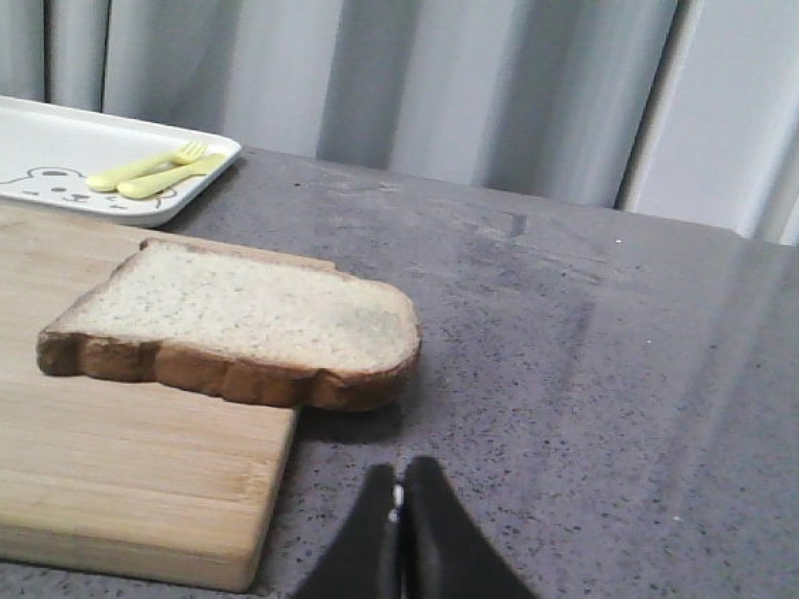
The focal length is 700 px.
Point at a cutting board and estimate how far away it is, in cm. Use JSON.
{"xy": [148, 480], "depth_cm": 21.5}
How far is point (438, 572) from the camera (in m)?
0.079
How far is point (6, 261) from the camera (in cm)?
33.9
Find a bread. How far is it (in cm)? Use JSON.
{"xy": [238, 326], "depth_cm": 28.3}
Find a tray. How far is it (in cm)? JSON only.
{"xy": [19, 149], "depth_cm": 55.8}
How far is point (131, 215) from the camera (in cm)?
43.5
